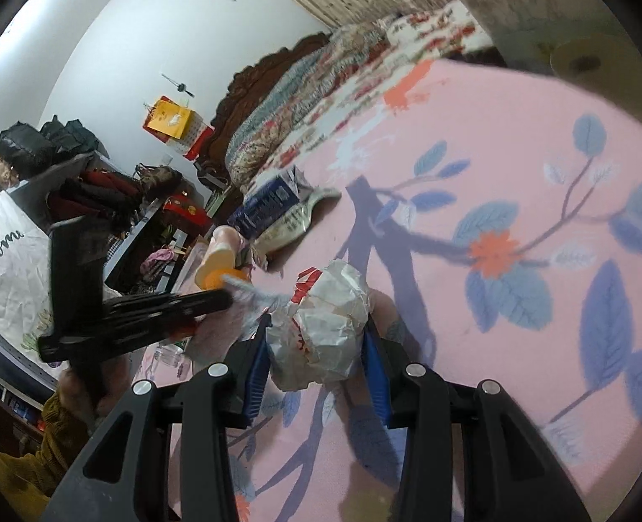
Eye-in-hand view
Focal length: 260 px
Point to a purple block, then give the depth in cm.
Purple block not visible
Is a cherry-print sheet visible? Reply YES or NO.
NO
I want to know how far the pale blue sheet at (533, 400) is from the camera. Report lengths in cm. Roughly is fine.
Pale blue sheet not visible
Report the depth value at the pink sheet at (462, 118). Report lengths in cm. Roughly is fine.
18
